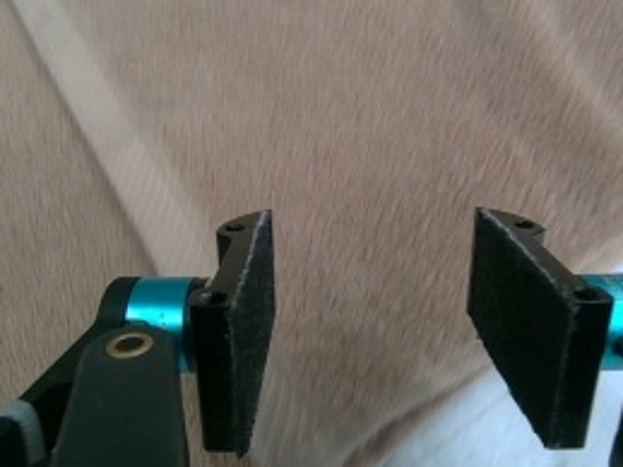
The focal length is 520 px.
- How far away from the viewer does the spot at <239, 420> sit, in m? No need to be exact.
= 0.08
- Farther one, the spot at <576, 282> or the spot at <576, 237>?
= spot at <576, 237>
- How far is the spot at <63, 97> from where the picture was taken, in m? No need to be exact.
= 0.19
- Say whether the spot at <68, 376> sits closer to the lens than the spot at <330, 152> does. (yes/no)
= yes
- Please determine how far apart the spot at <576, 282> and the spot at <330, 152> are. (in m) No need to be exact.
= 0.10
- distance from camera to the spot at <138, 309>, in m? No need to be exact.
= 0.08
